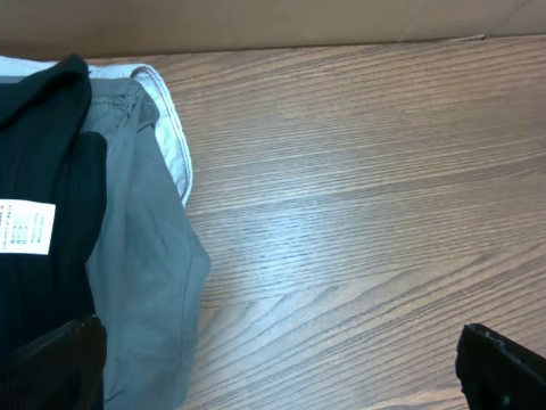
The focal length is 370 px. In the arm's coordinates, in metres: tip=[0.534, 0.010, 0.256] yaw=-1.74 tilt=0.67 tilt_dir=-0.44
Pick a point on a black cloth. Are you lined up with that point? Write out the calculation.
Black cloth: pixel (5, 149)
Going straight down, the gripper lands at: (222, 292)
Offset right in the image ≈ -0.127 m
Offset up in the image ≈ 0.080 m
Image right, in the arm's axes = (cos(yaw), sin(yaw)) = (cos(-1.74), sin(-1.74)) = (-0.168, -0.986)
Image up, in the arm's axes = (-sin(yaw), cos(yaw)) = (0.986, -0.168)
Move = offset right × image right + offset up × image up = -0.127 × (-0.168, -0.986) + 0.080 × (0.986, -0.168) = (0.100, 0.112) m
Goal = tip + move = (0.534, 0.010) + (0.100, 0.112) = (0.634, 0.122) m
Length of the move = √(0.100² + 0.112²) = 0.150 m
Lined up (within 0.02 m)? 0.150 ≥ 0.02, so no
